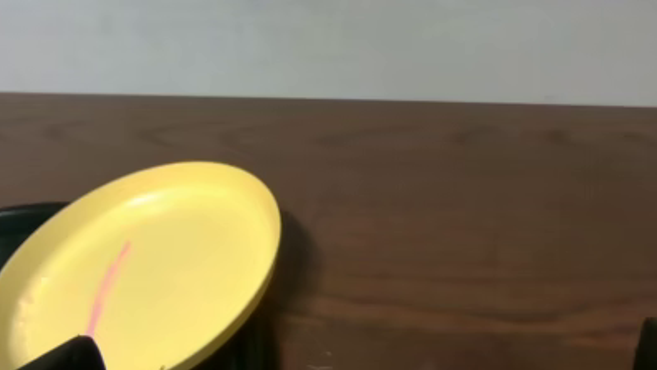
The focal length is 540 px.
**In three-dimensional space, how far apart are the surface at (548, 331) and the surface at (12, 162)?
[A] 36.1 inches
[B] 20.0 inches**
B

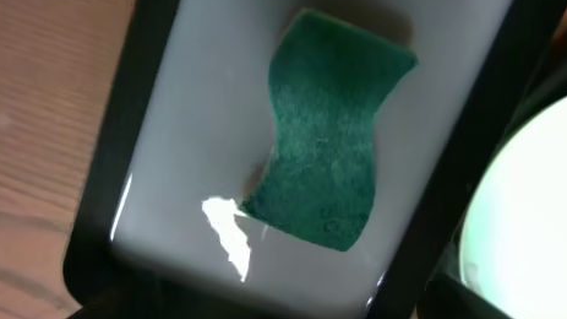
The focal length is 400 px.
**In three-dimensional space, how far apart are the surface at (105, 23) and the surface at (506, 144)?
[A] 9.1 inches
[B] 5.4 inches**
A

